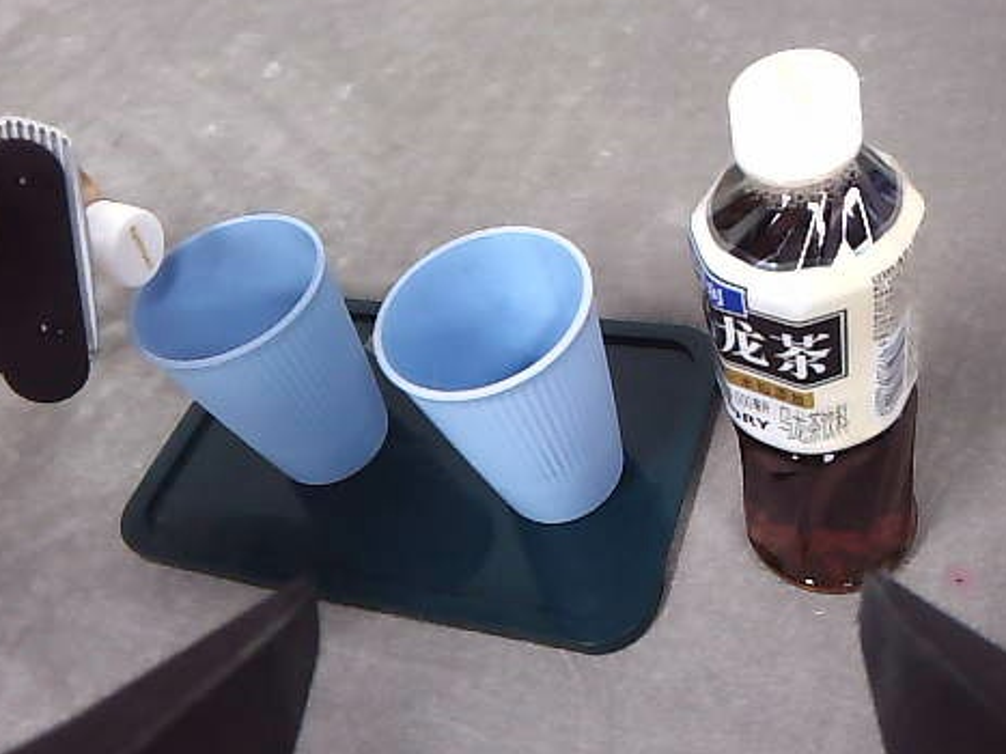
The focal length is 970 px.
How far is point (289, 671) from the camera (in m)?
0.111
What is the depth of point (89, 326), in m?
0.308
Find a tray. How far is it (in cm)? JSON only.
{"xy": [410, 539], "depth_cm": 41.7}
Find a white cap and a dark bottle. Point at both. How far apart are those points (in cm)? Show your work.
White cap: pixel (793, 100), depth ≈ 22.6 cm
Dark bottle: pixel (802, 229), depth ≈ 24.0 cm
Gap across the image ≈ 2.8 cm
Depth gap = 24.0 - 22.6 = 1.4 cm
Straight-line distance = sqrt(gap across the image^2 + depth gap^2) = sqrt(2.8^2 + 1.4^2) = 3.1 cm
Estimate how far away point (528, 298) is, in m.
0.388
